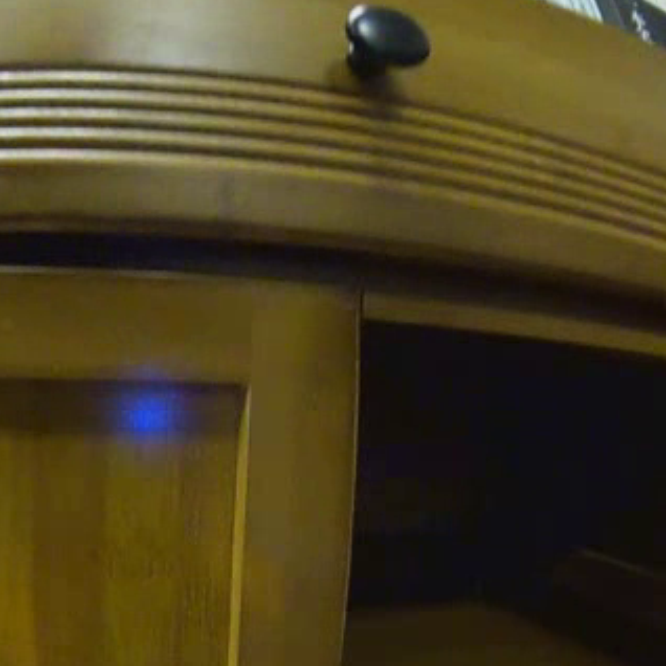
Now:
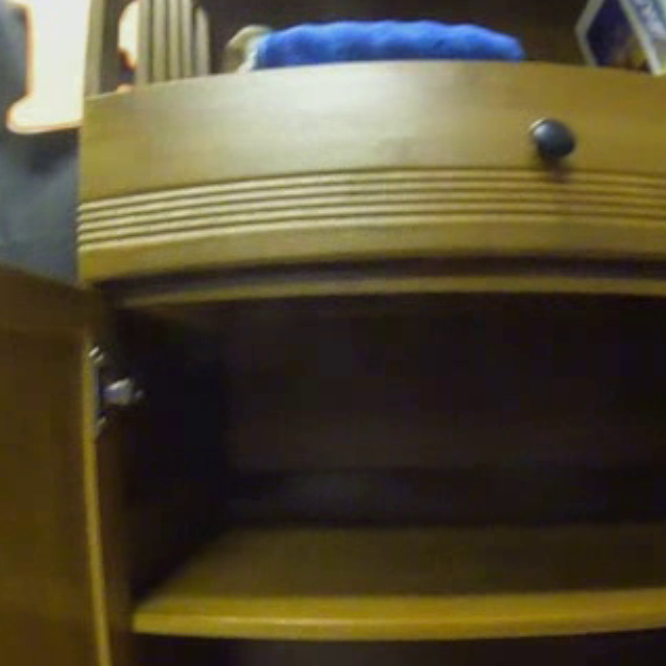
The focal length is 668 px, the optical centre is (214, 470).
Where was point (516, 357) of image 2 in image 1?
hidden
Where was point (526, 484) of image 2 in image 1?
hidden
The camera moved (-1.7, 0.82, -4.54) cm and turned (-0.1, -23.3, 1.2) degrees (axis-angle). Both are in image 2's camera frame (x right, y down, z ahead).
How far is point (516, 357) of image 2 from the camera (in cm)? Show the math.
Same point in image 1: hidden, so can't triangulate
Depth ≈ 56.7 cm
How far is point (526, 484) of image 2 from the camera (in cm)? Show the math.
Same point in image 1: hidden, so can't triangulate
Depth ≈ 58.4 cm
